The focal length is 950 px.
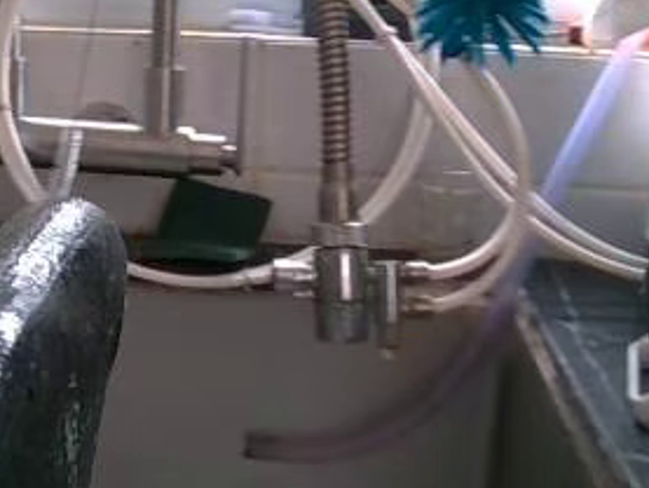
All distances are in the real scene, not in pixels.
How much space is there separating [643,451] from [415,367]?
0.199 metres

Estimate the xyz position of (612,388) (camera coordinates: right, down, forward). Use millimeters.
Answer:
(113, 56, 383)

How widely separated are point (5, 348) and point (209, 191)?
0.498 m

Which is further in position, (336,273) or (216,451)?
(216,451)

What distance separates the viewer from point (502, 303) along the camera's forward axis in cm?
50.2

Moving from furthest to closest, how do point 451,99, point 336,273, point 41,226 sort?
point 451,99 > point 336,273 > point 41,226

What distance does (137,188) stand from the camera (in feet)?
1.815

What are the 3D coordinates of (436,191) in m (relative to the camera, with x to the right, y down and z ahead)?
(0.062, -0.030, 0.536)

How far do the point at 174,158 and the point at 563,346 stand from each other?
22.8 centimetres

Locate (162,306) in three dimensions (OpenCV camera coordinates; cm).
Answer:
(-9.0, 3.4, 52.5)

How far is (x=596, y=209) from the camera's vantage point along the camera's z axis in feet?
1.740

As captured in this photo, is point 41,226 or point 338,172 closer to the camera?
point 41,226

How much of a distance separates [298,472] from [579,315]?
18.4 cm

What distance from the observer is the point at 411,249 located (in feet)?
1.794

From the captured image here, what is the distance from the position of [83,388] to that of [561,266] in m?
0.480

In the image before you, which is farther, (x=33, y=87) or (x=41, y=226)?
(x=33, y=87)

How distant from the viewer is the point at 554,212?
48.4 centimetres

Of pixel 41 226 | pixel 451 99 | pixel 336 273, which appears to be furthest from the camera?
pixel 451 99

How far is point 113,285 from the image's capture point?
94 mm

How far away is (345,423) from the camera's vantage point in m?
0.534

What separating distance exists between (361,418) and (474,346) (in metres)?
0.076

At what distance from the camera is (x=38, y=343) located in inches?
2.77

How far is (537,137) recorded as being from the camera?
52.9 cm
